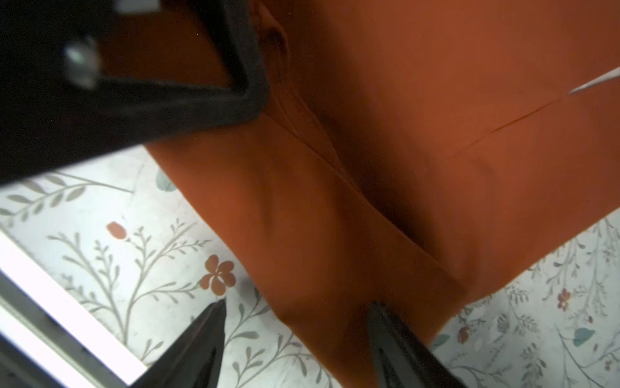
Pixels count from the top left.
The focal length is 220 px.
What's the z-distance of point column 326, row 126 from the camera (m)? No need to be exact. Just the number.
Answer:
0.12
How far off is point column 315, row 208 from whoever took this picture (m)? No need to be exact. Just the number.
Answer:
0.11
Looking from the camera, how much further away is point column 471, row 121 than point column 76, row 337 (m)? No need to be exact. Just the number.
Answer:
0.04
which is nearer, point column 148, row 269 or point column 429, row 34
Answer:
point column 148, row 269
